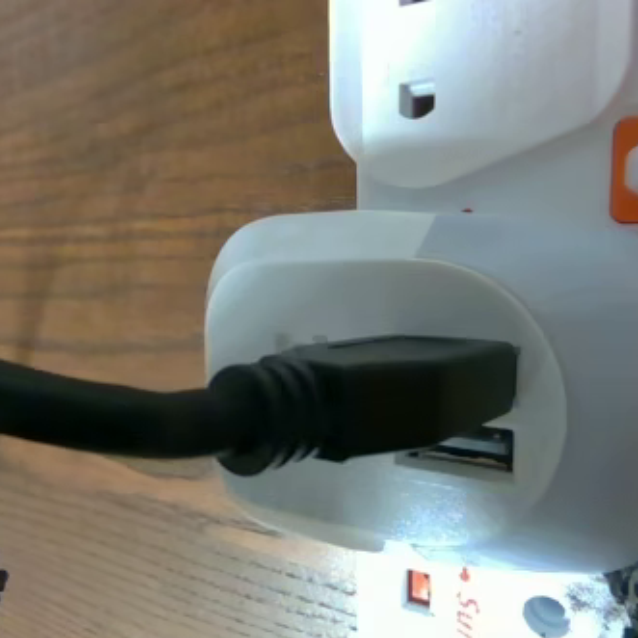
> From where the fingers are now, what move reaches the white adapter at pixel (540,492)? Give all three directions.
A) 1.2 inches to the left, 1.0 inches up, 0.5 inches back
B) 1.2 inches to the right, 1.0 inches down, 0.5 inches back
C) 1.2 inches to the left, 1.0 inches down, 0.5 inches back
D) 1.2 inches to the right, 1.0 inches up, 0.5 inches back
D
